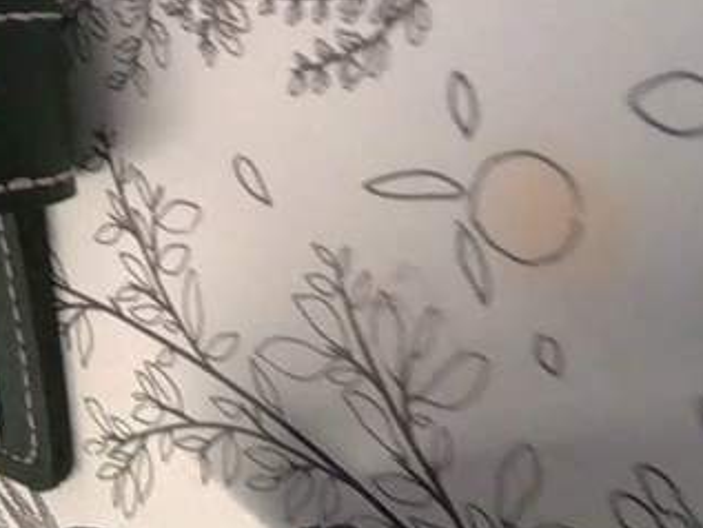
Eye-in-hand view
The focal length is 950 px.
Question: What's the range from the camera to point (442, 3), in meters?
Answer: 0.08

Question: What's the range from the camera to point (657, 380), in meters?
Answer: 0.07

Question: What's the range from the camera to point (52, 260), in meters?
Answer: 0.11

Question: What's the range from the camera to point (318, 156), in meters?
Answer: 0.09

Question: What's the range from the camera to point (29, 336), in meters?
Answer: 0.11

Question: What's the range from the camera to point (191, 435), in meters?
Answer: 0.11

